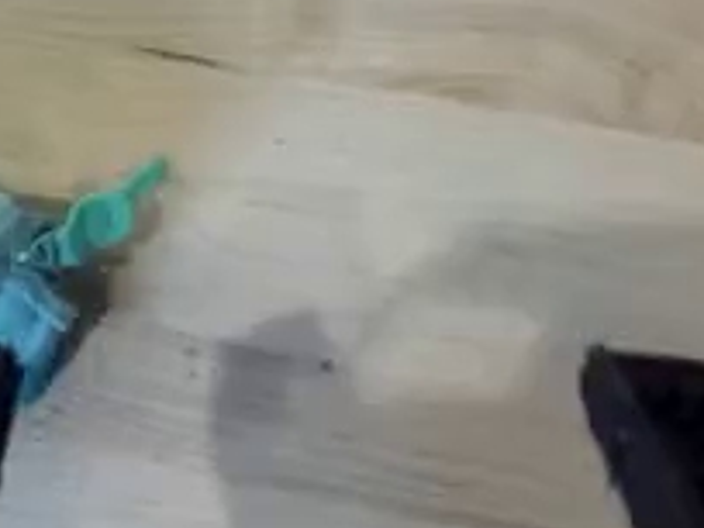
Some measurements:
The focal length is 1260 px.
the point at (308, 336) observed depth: 41.9 cm.
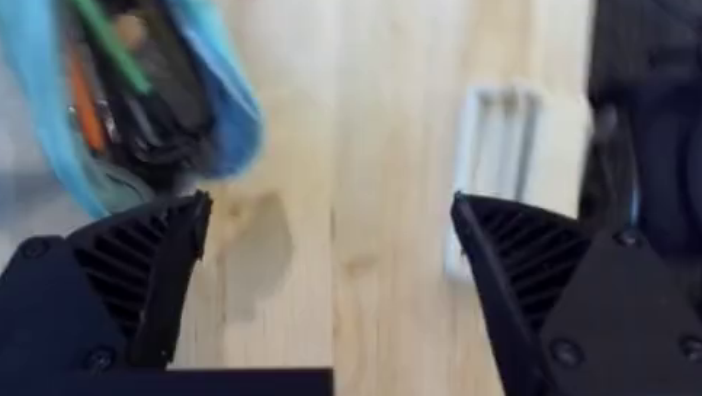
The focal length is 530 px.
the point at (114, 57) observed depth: 31.7 cm.
